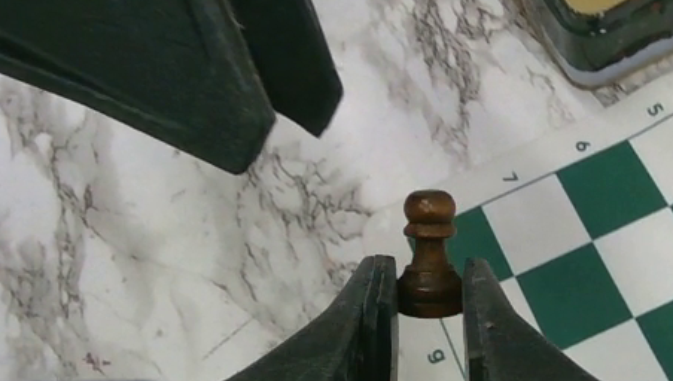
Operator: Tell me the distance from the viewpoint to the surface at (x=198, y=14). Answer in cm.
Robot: 10.9 cm.
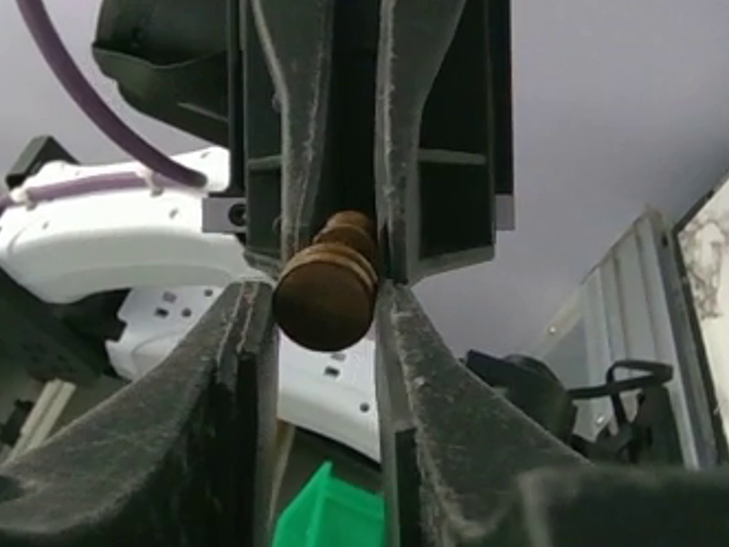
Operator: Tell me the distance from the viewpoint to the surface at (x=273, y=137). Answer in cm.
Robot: 23.3 cm.
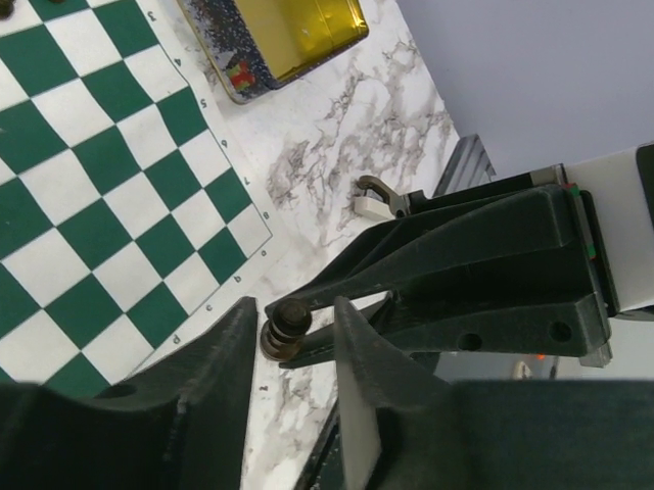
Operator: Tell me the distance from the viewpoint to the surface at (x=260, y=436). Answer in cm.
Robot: 39.1 cm.
